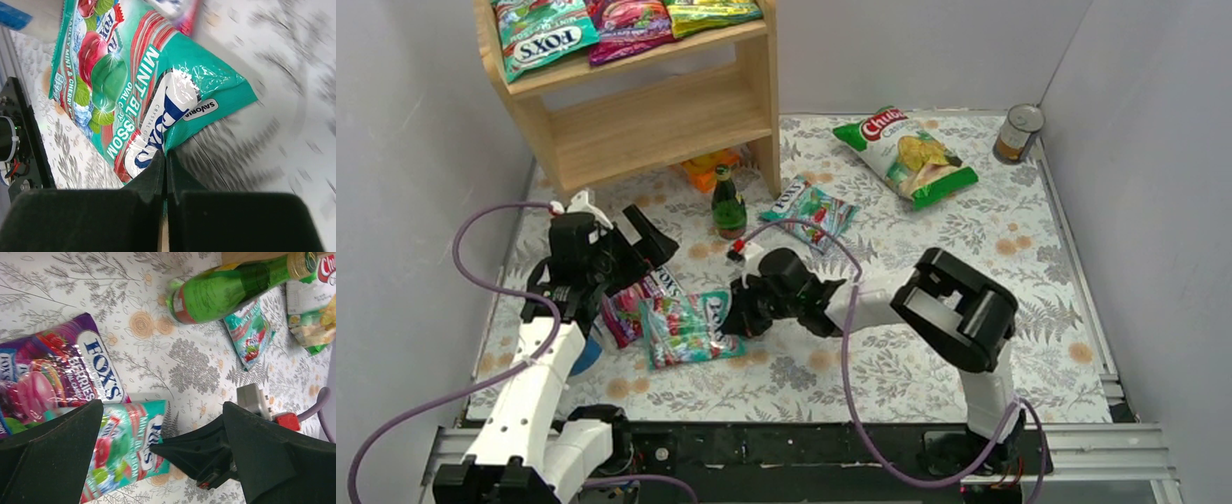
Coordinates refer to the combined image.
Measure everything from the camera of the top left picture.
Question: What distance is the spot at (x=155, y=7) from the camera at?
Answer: 138 mm, roughly.

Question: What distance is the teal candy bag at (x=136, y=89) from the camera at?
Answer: 133 mm, roughly.

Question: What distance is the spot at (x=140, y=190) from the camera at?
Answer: 77 mm, roughly.

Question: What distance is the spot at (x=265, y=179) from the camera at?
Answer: 121 mm, roughly.

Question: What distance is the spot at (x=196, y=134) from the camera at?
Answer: 146 mm, roughly.

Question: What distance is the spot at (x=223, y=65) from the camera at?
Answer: 107 mm, roughly.

